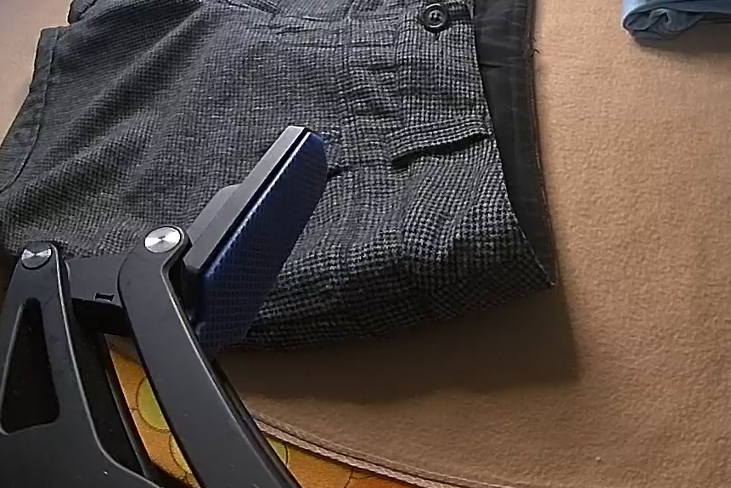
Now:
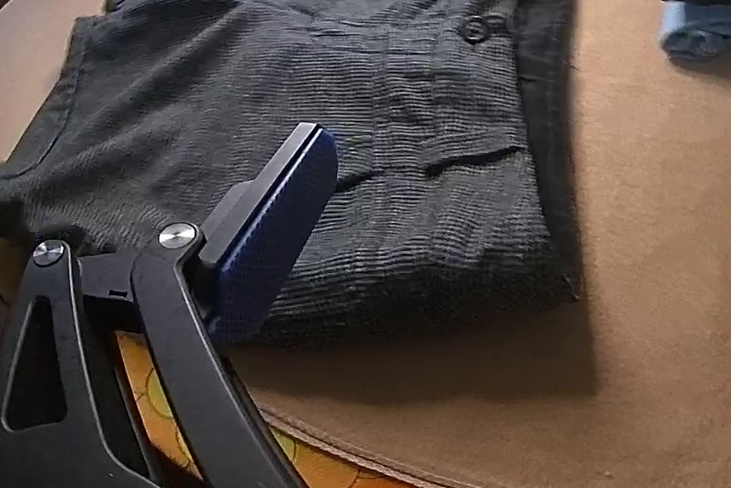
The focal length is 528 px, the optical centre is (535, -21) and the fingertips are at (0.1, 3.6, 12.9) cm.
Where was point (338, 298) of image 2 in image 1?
[314, 298]
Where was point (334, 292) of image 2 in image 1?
[310, 293]
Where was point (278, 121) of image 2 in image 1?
[245, 122]
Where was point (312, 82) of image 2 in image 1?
[275, 80]
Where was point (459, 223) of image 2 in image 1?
[430, 215]
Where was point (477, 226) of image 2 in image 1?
[448, 217]
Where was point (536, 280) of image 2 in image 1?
[509, 268]
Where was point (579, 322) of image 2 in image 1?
[556, 308]
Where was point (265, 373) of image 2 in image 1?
[252, 378]
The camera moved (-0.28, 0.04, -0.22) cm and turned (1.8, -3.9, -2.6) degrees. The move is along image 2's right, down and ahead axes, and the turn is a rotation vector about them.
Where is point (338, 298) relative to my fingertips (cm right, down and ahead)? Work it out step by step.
In image 1: (314, 298)
Lens distortion: too large to triangulate
Depth: about 17.6 cm
Right of the camera: about -8.1 cm
Down from the camera: about 13.0 cm
Offset = (right, down, depth) - fingertips = (-8.1, 13.0, 17.6) - (0.1, 3.6, 12.9) = (-8.2, 9.4, 4.7) cm
If I closed now, would that point be between the fingertips? no
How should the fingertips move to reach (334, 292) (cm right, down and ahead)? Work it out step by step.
In image 1: (310, 293)
Lens distortion: too large to triangulate
Depth: about 17.7 cm
Right of the camera: about -8.3 cm
Down from the camera: about 12.8 cm
Offset = (right, down, depth) - fingertips = (-8.3, 12.8, 17.7) - (0.1, 3.6, 12.9) = (-8.4, 9.2, 4.8) cm
If I closed now, would that point be between the fingertips? no
